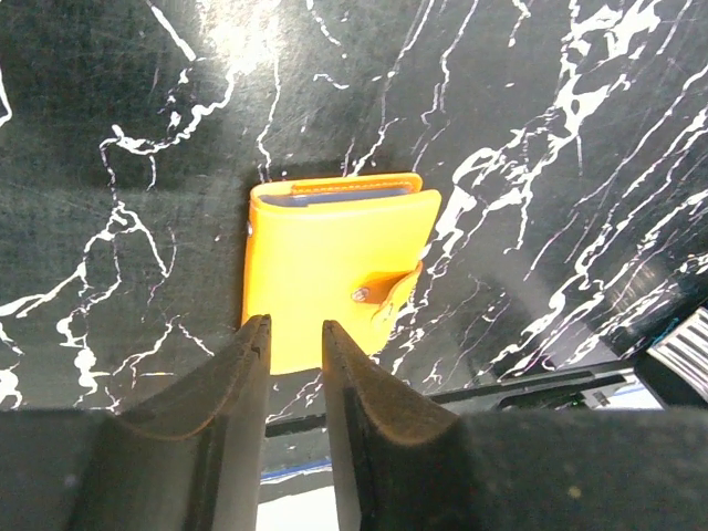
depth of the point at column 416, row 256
21.2 centimeters
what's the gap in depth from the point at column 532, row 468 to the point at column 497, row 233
23.1 centimeters
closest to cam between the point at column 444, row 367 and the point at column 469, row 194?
The point at column 469, row 194
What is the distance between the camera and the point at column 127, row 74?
12.9 centimeters
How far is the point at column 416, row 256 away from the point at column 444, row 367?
17.6 centimeters
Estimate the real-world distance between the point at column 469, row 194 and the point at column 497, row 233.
4.3 centimeters
